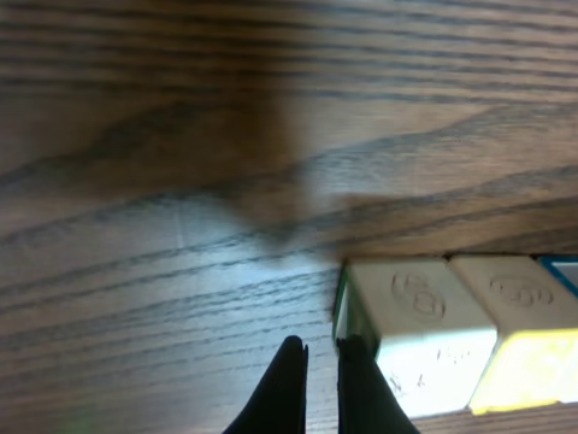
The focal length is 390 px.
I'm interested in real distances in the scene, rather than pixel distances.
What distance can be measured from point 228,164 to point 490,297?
75 mm

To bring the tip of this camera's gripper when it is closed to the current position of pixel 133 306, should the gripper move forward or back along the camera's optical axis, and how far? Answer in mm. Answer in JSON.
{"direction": "forward", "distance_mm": 18}

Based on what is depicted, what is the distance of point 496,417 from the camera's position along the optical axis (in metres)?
0.162

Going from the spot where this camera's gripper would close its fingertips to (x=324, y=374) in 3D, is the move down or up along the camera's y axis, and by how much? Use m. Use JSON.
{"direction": "down", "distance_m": 0.021}

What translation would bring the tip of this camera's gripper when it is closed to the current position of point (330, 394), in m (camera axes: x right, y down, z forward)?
(0.009, 0.031, 0.047)

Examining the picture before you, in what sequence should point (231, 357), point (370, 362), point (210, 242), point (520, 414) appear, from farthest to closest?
point (520, 414), point (231, 357), point (210, 242), point (370, 362)

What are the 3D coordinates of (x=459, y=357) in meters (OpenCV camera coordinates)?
(0.040, 0.033, 0.089)

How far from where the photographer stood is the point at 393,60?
0.276ft

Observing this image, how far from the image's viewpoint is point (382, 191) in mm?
100

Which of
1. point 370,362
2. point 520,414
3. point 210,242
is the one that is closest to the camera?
point 370,362

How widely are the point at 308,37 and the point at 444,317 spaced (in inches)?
2.75

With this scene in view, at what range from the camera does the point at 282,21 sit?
7.9cm

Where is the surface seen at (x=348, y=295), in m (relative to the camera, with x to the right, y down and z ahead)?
(0.017, 0.022, 0.107)

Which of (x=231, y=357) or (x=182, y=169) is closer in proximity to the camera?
(x=182, y=169)

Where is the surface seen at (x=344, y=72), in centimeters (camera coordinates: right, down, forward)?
(1.2, -3.1, 8.5)

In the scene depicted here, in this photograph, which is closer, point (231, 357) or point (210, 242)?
point (210, 242)

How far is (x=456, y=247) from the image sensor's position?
4.40 inches

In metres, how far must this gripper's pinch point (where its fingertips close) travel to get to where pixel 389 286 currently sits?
0.026

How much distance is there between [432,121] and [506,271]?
5.1 cm

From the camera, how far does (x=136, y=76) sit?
0.269ft

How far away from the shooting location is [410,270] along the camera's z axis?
4.21 inches

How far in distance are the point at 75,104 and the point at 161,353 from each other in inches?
3.01

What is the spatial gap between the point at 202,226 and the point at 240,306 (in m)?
0.029

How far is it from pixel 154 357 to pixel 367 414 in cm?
8.5

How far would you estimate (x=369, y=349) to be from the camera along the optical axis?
9.1 centimetres

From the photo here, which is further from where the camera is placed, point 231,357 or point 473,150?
point 231,357

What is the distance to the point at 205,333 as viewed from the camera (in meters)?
0.120
